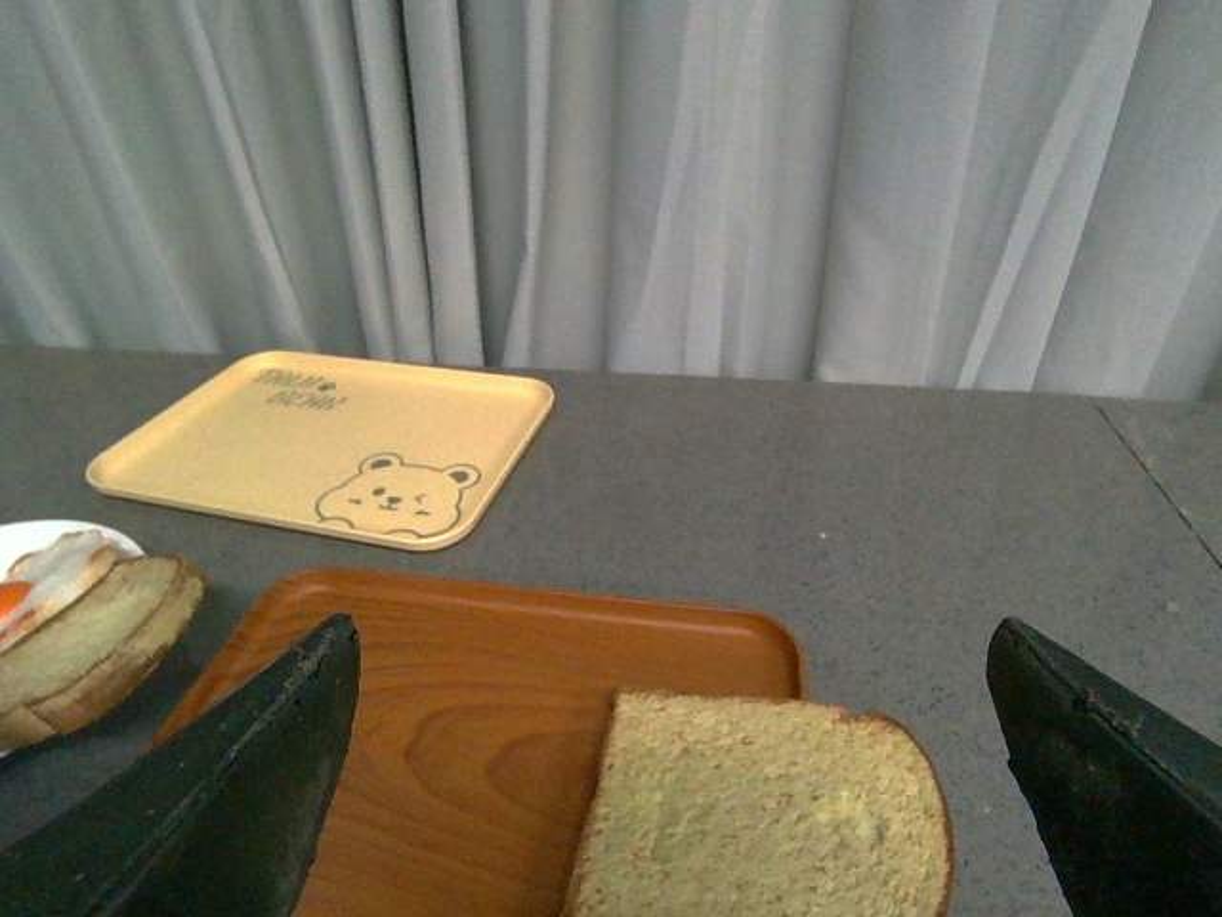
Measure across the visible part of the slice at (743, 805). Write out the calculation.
True size ~ 14.6 cm
Edges: (590, 805), (946, 805)
Apparent size = 946 - 590 = 356 px
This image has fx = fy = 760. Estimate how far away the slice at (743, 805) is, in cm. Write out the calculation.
Distance from the camera = focal length * true size / apparent size = 760 * 14.6 / 356 = 31.2 cm
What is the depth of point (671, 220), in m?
0.593
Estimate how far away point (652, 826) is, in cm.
31.4
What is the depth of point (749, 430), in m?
0.615
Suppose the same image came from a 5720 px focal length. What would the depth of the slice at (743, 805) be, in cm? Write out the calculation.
Distance from the camera = focal length * true size / apparent size = 5720 * 14.6 / 356 = 234.6 cm
